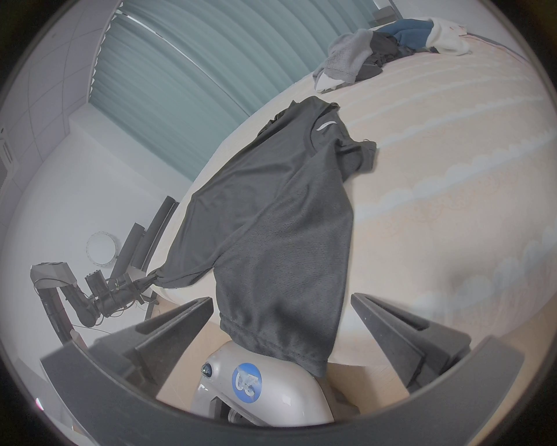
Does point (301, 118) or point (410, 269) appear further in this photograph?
point (301, 118)

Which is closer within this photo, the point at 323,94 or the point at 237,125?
the point at 323,94

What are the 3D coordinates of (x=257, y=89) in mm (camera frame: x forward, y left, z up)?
(1200, 210, 1342)

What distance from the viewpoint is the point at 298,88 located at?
62.9cm

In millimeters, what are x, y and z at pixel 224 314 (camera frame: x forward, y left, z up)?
(139, 57, -97)

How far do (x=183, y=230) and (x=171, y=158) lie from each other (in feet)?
8.047

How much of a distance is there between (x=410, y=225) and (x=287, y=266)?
10.0 centimetres

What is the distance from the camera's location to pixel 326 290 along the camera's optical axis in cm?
9.5

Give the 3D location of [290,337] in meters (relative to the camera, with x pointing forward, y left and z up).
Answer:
(0.092, -0.009, -0.083)

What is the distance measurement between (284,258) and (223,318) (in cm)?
9.7

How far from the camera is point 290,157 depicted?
22.7cm

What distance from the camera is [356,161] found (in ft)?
0.428

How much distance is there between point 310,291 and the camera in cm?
10.2

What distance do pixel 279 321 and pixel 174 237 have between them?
0.601 meters

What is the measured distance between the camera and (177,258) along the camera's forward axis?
355 millimetres

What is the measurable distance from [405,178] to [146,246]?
2.539 m

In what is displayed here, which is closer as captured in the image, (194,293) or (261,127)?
(194,293)

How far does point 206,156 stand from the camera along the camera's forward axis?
80.44 inches

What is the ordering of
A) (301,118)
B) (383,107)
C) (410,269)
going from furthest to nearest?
1. (301,118)
2. (383,107)
3. (410,269)

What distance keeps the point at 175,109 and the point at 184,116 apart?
15.6 cm

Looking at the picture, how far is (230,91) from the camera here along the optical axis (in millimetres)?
1232

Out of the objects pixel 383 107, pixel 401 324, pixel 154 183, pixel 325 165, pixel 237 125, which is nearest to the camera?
pixel 401 324

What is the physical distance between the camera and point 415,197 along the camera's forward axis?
8.7 cm
